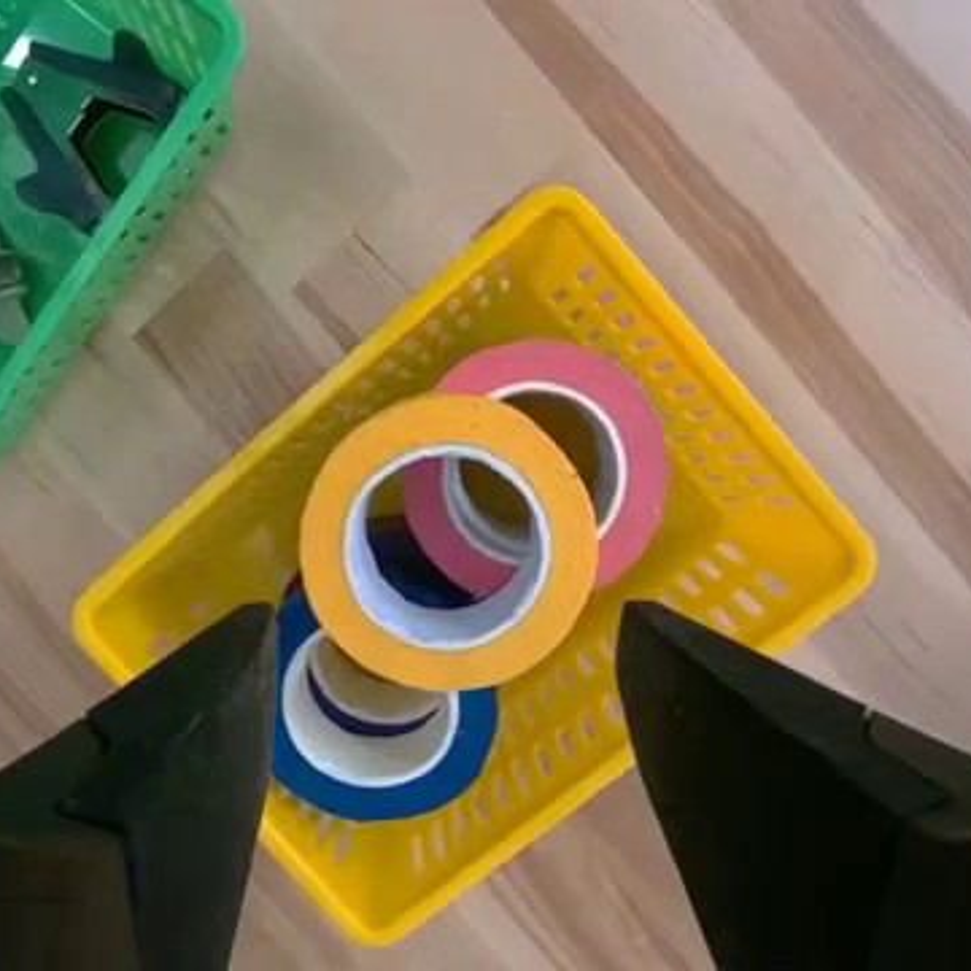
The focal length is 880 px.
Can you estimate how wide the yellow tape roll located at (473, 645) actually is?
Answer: 60 mm.
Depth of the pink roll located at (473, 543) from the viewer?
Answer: 201 mm.
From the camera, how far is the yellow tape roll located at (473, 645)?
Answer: 180 mm.
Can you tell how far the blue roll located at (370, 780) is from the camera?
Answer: 212 mm.
